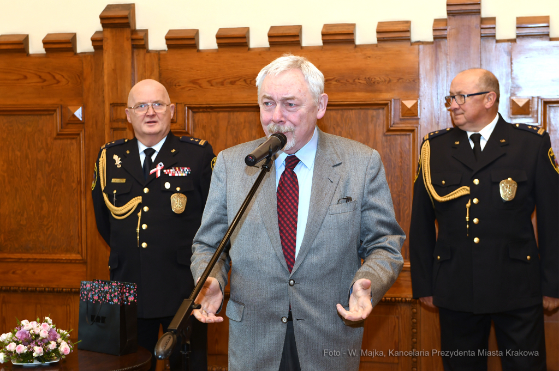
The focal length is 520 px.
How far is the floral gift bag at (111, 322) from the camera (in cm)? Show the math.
Endpoints: (108, 280), (108, 354)
Real span ≈ 31.3 cm
Span in pixels = 354 - 280 = 74 px
Distance = focal length × real span / span in pixels = 520 × 31.3 / 74 = 219.9 cm
